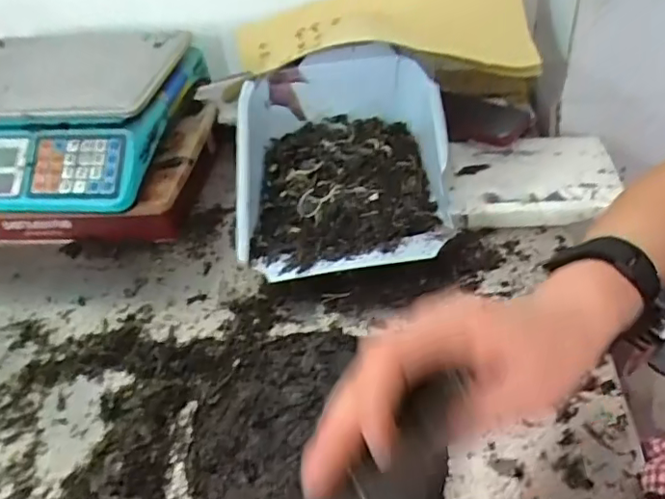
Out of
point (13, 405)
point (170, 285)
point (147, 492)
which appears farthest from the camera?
point (170, 285)

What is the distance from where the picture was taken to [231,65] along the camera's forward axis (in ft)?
3.164

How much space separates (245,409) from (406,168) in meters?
0.364

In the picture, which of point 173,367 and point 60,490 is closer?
point 60,490

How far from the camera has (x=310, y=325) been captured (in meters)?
0.605

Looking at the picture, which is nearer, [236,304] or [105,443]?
[105,443]

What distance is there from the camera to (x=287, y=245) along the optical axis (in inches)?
24.64

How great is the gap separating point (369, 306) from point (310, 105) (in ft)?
0.872

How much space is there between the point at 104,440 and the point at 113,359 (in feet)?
0.303

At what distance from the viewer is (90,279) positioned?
2.251ft

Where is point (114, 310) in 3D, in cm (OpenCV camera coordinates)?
(-24.7, 6.9, 63.8)

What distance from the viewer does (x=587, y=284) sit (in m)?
0.313

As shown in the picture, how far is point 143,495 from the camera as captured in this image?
47.4 centimetres

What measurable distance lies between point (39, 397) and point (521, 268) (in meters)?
0.522

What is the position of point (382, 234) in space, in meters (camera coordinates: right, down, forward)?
(0.055, -0.016, 0.622)

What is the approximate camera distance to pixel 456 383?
23.9 cm

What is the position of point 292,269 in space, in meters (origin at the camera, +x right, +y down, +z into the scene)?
(-0.043, 0.021, 0.608)

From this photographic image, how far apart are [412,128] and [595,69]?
0.804 ft

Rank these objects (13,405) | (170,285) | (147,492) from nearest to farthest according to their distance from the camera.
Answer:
(147,492)
(13,405)
(170,285)

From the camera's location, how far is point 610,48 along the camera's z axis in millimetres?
712

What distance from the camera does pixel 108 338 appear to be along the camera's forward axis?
0.615 m

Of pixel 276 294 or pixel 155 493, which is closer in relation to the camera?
pixel 155 493

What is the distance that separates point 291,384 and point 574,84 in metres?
0.540
